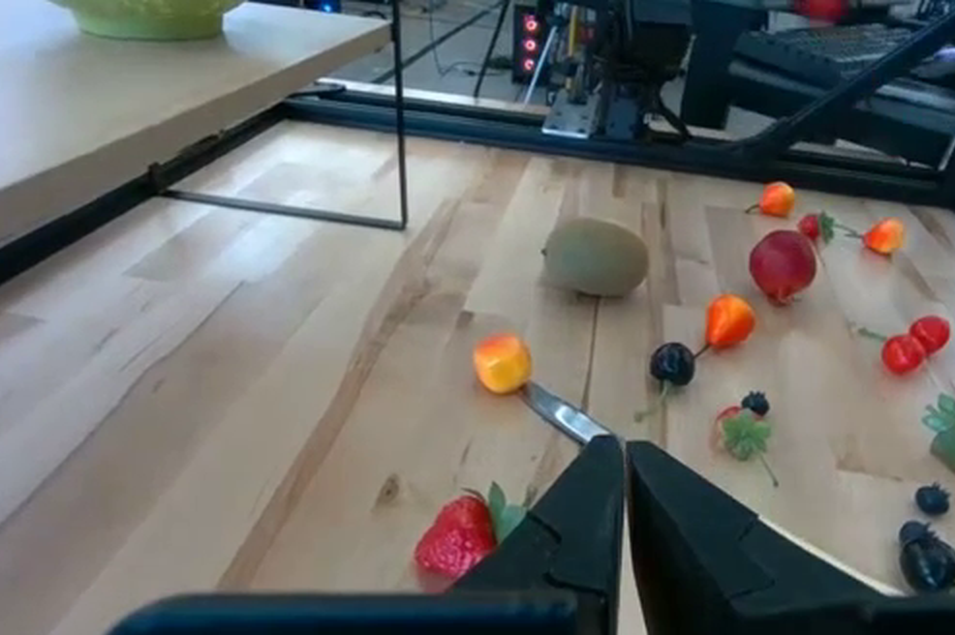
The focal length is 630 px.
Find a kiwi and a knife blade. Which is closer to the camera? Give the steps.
Kiwi: at (593, 250), depth ≈ 41.5 cm
Knife blade: at (558, 413), depth ≈ 33.0 cm
Compare the depths: 33.0 < 41.5
Closer to the camera: knife blade
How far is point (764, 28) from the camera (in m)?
0.85
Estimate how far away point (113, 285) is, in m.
0.39
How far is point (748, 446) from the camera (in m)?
0.32
